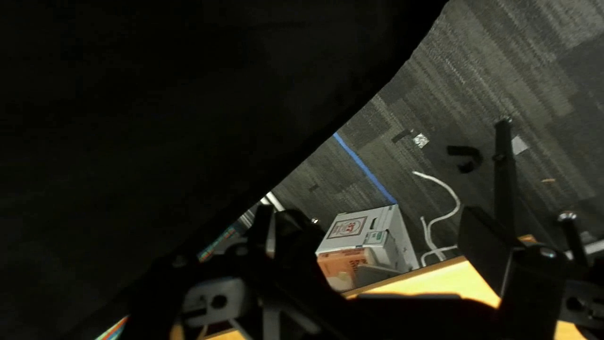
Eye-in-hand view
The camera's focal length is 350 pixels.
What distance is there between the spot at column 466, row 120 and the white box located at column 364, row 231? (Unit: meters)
around 0.64 meters
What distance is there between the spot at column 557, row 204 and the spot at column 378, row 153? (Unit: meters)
around 0.72 meters
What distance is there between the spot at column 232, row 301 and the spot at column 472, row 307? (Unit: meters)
around 0.07 meters
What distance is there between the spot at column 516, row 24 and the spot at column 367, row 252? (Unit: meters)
around 0.99 meters
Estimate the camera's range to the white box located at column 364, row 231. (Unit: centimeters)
around 158 centimeters
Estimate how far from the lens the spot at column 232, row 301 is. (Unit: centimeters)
around 12 centimeters
